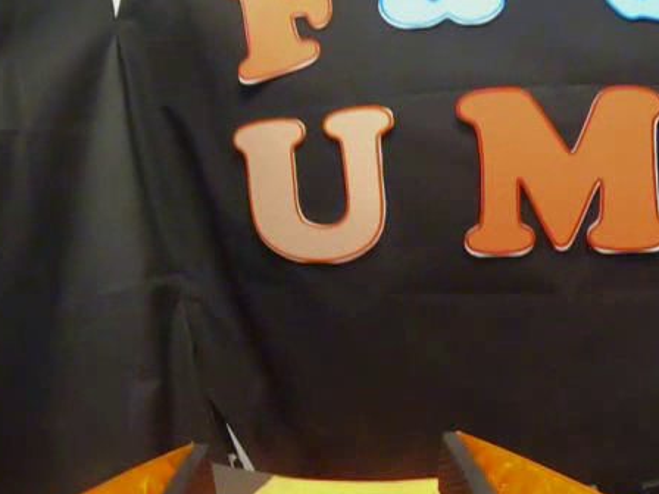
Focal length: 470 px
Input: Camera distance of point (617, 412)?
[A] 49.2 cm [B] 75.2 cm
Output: B
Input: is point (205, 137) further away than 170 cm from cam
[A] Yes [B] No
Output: B
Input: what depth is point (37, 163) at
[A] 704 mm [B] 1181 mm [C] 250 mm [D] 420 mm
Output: A
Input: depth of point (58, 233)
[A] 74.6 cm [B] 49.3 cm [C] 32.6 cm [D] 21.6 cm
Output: A
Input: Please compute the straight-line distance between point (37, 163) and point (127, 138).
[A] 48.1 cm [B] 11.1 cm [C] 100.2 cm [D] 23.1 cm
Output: D
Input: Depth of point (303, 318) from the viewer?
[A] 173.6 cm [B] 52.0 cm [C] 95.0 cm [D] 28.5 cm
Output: C
